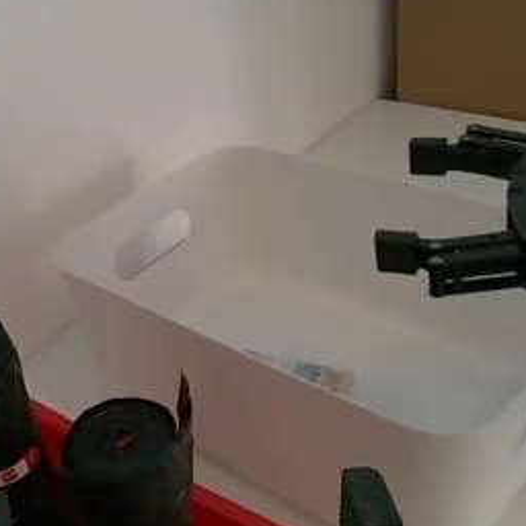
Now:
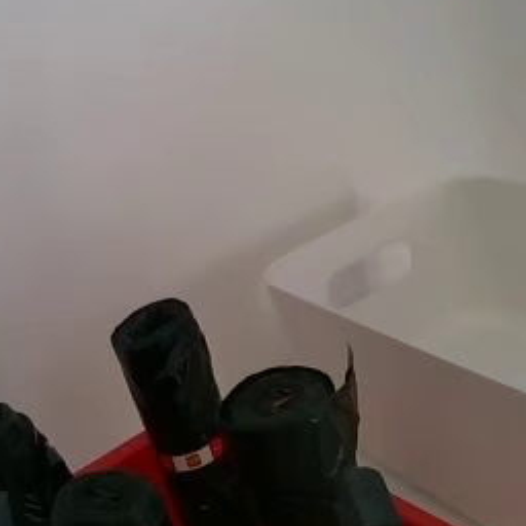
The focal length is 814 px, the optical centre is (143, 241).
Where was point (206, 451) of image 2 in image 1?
[22, 464]
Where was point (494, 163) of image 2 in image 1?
[252, 120]
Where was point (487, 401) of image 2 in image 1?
[291, 396]
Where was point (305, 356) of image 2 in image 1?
[99, 338]
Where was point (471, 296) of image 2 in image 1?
[241, 258]
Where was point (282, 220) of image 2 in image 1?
[63, 189]
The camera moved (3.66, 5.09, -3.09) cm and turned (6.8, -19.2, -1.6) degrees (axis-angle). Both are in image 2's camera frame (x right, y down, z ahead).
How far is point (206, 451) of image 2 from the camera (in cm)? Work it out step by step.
Match in image 1: (22, 464)
Lens distortion: small
Corrected for the turn = (22, 464) rotated by (-6.8, 19.2, 1.6) degrees = (290, 574)
Parallax in y = 574 - 451 = 123 px
Pixels from centre = 574 - 241 = 333 px
Depth = (focal length * move down - pixels from centre * move ahead) / parallax = (814 * 5.09 - 333 * (-3.09)) / 123 = (4143.26 - (-1028.97)) / 123 = 5172.23 / 123 = 42.1 cm
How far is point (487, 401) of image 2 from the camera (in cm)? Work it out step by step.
Match in image 1: (291, 396)
Lens distortion: small
Corrected for the turn = (291, 396) rotated by (-6.8, 19.2, 1.6) degrees = (608, 537)
Parallax in y = 537 - 401 = 136 px
Pixels from centre = 537 - 241 = 296 px
Depth = (focal length * move down - pixels from centre * move ahead) / parallax = (814 * 5.09 - 296 * (-3.09)) / 136 = (4143.26 - (-914.64)) / 136 = 5057.9 / 136 = 37.2 cm
